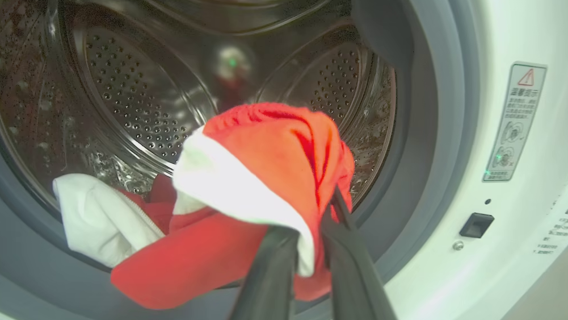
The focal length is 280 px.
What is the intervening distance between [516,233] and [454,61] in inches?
6.28

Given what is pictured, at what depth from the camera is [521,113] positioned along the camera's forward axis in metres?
0.153

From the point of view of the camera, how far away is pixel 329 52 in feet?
1.208

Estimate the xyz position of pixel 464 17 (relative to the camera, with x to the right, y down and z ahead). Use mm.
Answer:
(84, -67, 116)

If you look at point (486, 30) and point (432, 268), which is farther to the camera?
point (432, 268)

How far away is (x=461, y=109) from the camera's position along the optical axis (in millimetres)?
143

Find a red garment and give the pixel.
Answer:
(265, 161)

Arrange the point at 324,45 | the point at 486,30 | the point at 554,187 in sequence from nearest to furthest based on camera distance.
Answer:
1. the point at 486,30
2. the point at 554,187
3. the point at 324,45

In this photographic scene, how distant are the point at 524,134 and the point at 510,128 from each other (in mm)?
14

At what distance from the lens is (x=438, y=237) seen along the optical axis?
20.4 cm

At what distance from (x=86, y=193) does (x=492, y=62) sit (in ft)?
0.979

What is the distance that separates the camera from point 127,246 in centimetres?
24.6

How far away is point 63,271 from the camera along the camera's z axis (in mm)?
224

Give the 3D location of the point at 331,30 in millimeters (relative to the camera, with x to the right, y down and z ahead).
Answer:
(62, -170, 350)

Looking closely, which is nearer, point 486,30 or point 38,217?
point 486,30

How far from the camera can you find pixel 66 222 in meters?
0.224

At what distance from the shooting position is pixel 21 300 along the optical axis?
193 mm

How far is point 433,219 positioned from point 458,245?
0.048 meters
